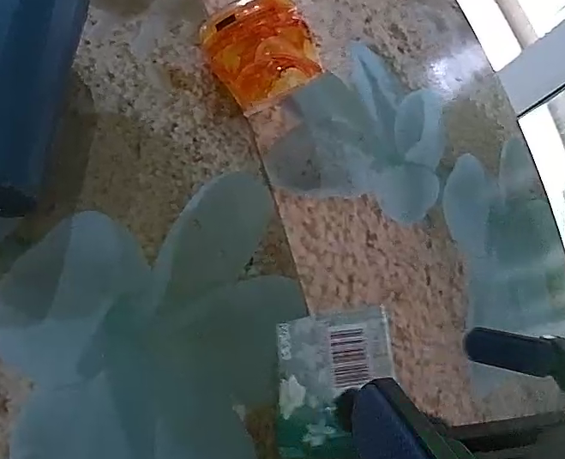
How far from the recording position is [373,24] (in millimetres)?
439

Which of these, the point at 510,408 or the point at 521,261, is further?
the point at 521,261

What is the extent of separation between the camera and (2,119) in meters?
0.200

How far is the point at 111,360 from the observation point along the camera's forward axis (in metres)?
0.248

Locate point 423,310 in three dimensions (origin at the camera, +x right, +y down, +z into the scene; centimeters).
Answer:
(10.2, 5.5, 36.1)

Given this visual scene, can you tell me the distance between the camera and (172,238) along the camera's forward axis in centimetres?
28.4

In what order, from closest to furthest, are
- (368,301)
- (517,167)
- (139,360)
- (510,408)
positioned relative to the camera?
(139,360)
(368,301)
(510,408)
(517,167)

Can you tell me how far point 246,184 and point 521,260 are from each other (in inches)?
10.85

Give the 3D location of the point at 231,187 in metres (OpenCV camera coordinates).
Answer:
(-0.030, -0.025, 0.313)

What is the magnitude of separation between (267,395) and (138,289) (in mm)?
93

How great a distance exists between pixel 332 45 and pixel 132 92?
17.7 centimetres

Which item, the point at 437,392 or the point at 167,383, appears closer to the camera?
the point at 167,383

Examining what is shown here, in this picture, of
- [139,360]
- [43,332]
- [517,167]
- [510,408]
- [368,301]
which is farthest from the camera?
[517,167]

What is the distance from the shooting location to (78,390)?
0.235 meters

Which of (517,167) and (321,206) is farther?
(517,167)

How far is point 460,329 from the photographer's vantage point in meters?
0.376

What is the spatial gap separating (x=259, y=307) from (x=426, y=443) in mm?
208

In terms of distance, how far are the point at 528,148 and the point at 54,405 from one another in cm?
49.5

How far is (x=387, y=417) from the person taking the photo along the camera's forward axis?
0.106 m

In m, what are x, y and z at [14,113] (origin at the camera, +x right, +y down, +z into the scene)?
(-0.115, -0.052, 0.204)

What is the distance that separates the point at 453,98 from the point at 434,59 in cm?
4.1

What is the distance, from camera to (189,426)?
0.844ft

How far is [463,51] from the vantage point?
50.4cm
